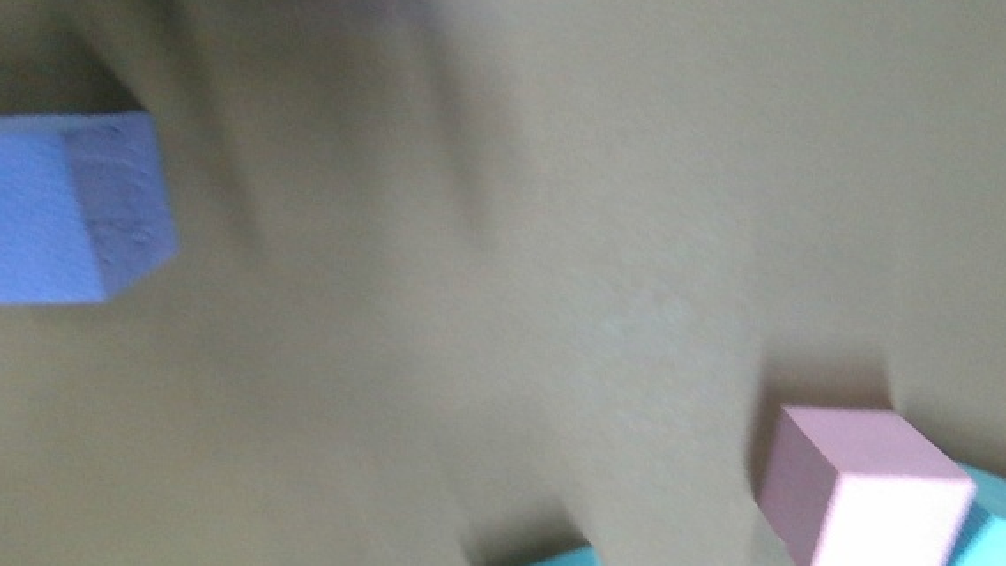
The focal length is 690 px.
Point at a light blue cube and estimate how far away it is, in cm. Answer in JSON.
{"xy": [55, 200], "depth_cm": 23.3}
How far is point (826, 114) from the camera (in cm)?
28.6
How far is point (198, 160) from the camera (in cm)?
28.6
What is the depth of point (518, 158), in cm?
28.9
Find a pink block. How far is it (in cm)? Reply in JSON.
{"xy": [865, 501], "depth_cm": 28.8}
